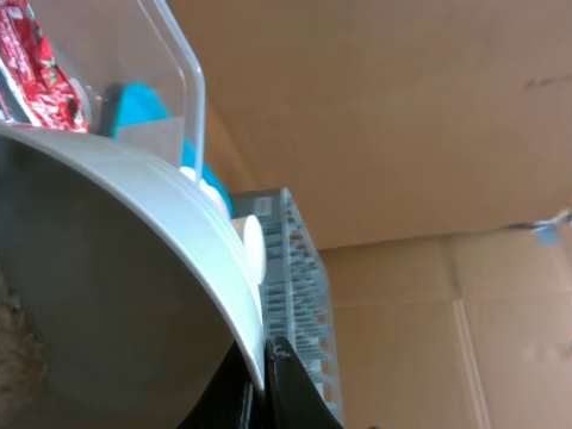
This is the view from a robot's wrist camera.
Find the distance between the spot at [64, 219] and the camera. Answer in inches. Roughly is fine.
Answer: It's roughly 5 in from the lens.
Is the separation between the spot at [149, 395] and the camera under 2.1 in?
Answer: no
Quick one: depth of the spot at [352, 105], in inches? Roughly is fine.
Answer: The spot at [352, 105] sits about 27 in away.
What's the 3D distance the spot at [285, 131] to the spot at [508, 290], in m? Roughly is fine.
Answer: I get 0.76 m.
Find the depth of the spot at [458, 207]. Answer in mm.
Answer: About 1042 mm from the camera.
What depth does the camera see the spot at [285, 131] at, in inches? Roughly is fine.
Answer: Somewhere near 30 in.
